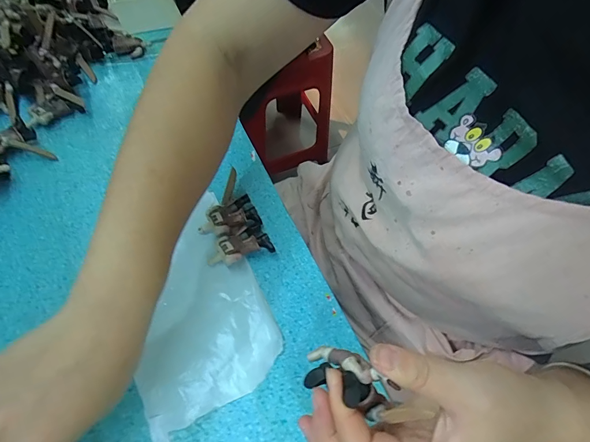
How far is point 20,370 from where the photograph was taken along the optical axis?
0.20m

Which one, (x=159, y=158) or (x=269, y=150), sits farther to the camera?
(x=269, y=150)

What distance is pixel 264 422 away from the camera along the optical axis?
10.27 inches

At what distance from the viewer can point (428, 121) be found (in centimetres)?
22.3

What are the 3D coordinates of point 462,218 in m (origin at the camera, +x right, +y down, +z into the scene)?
(0.105, -0.001, 0.215)

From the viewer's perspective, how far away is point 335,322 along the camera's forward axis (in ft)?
1.01

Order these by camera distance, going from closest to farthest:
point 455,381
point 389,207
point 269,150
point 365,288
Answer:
point 455,381 → point 389,207 → point 365,288 → point 269,150

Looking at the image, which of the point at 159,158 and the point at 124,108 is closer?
the point at 159,158

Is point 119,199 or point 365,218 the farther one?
point 365,218

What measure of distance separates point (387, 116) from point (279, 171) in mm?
922

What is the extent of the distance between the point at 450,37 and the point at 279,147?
124.9cm

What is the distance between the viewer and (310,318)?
30.9 centimetres

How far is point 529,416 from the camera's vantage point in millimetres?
180

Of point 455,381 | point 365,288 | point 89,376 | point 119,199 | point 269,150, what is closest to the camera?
point 455,381

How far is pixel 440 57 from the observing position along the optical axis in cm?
20.5

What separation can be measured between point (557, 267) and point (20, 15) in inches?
22.40

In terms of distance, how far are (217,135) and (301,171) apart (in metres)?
0.29

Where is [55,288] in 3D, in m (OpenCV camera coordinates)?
(-0.212, 0.060, 0.305)

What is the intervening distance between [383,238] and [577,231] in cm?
13.0

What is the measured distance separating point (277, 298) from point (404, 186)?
153 millimetres

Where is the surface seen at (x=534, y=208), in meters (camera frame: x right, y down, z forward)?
(0.133, -0.007, 0.191)

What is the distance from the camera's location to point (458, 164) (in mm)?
210

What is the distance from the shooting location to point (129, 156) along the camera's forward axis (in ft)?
0.79
